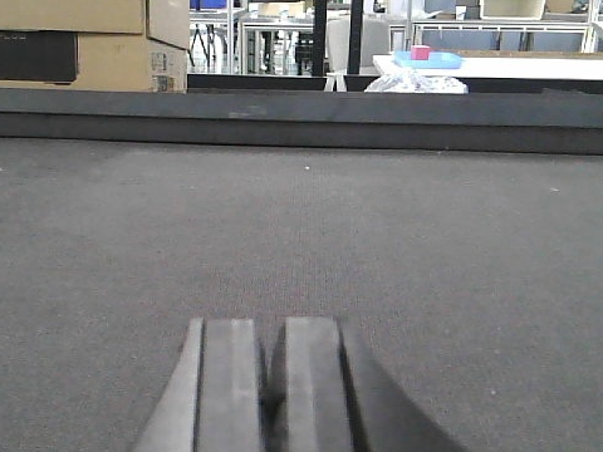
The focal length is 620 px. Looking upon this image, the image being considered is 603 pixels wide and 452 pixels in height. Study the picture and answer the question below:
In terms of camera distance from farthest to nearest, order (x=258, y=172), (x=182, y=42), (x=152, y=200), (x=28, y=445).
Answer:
(x=182, y=42)
(x=258, y=172)
(x=152, y=200)
(x=28, y=445)

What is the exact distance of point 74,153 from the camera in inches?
34.11

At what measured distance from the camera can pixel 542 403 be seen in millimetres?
387

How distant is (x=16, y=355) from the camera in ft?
1.35

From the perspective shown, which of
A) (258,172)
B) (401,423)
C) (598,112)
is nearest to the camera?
(401,423)

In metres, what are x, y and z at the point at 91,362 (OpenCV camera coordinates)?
(-0.138, 0.089, 0.407)

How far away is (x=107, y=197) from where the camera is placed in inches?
27.63

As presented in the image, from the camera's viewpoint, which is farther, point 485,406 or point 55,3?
point 55,3

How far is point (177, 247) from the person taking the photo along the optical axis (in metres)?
0.58

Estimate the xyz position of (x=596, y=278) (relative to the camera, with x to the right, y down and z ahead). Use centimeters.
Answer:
(24.8, 4.3, 54.7)

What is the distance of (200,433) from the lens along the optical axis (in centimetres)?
8.5

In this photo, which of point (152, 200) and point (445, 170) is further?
point (445, 170)

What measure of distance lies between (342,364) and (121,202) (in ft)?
2.06

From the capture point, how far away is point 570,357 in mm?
434

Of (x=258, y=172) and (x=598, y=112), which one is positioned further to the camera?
(x=598, y=112)

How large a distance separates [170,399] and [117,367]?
332mm

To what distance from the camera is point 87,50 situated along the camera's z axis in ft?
3.00

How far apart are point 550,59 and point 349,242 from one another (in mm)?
2020

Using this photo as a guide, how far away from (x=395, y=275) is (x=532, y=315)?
0.11m

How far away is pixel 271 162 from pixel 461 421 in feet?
1.75

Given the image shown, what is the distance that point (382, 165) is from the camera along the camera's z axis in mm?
841

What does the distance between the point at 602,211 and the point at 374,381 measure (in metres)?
0.69

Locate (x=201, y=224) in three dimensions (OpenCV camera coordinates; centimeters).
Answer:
(-10.3, -0.2, 63.8)
